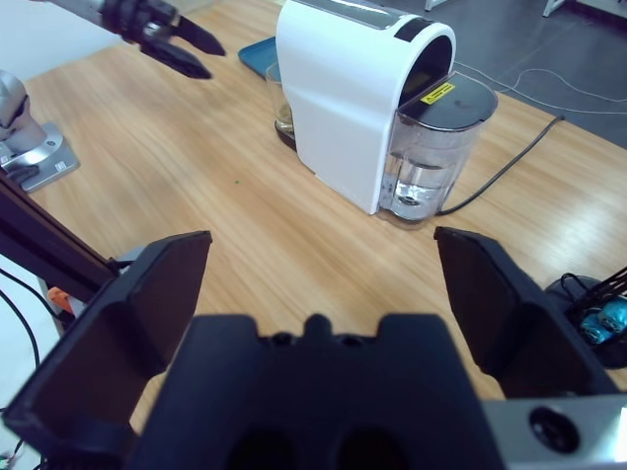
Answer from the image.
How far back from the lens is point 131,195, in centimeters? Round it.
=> The camera is 49 centimeters from point 131,195.
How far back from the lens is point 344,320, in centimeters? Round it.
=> The camera is 34 centimeters from point 344,320.
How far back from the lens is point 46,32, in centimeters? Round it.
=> The camera is 76 centimeters from point 46,32.
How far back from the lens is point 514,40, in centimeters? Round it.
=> The camera is 225 centimeters from point 514,40.
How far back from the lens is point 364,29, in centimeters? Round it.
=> The camera is 30 centimeters from point 364,29.
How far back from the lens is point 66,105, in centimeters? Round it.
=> The camera is 67 centimeters from point 66,105.
